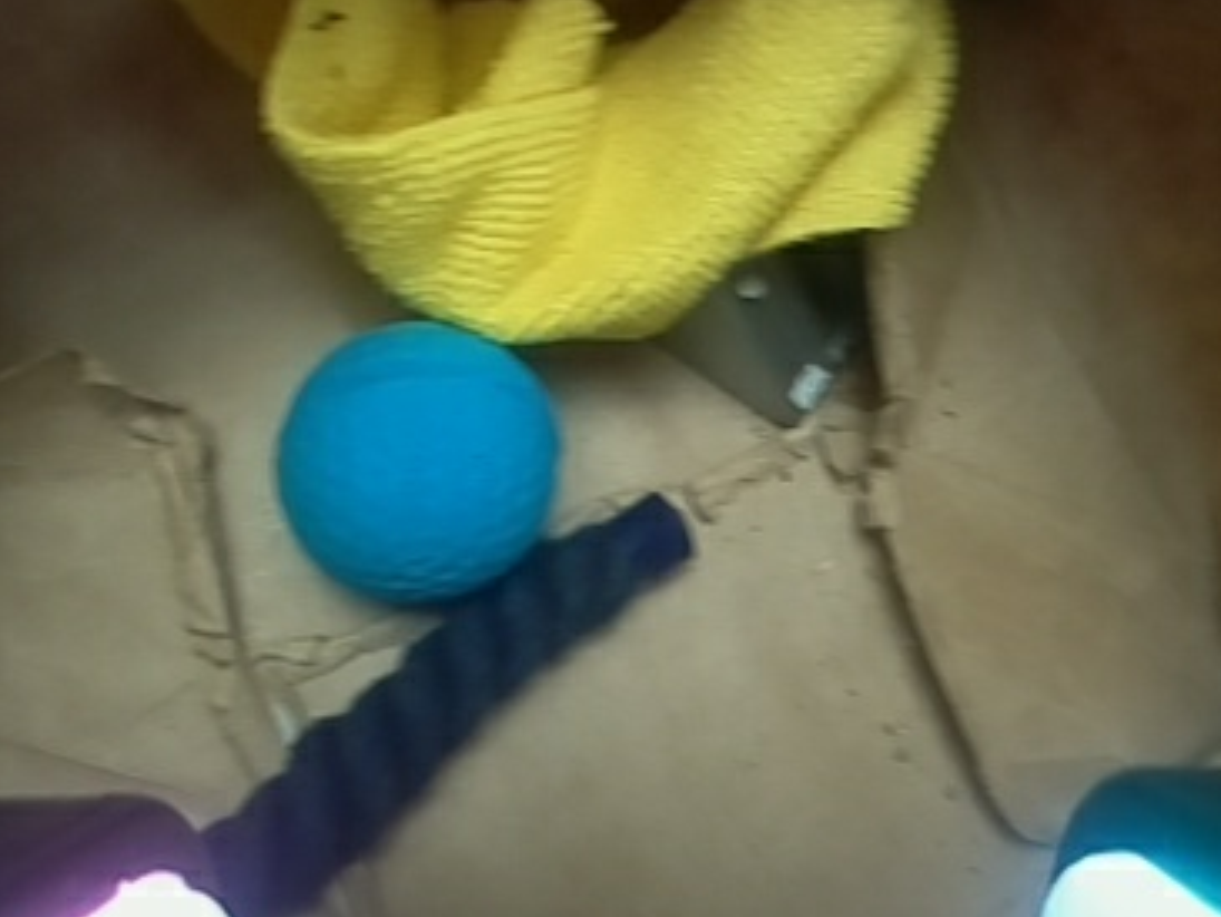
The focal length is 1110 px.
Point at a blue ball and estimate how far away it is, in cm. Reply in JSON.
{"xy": [423, 436], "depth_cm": 15.7}
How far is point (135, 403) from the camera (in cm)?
18.1
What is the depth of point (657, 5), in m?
0.18
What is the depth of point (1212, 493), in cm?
21.0
